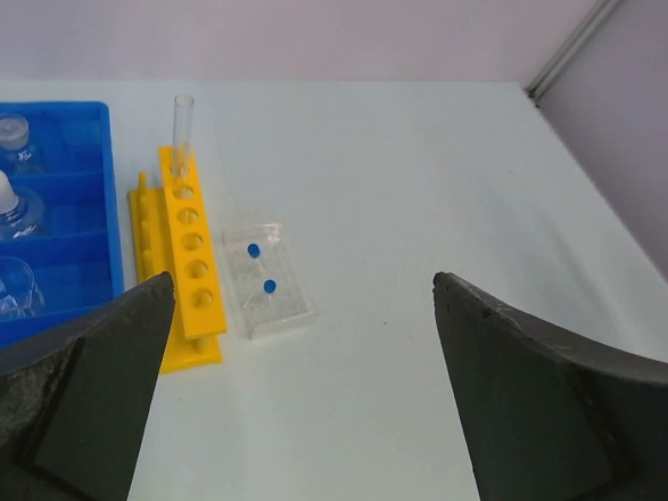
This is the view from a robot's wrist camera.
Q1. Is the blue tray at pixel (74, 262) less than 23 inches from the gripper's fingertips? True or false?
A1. True.

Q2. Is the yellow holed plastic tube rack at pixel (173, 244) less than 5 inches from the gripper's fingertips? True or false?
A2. False.

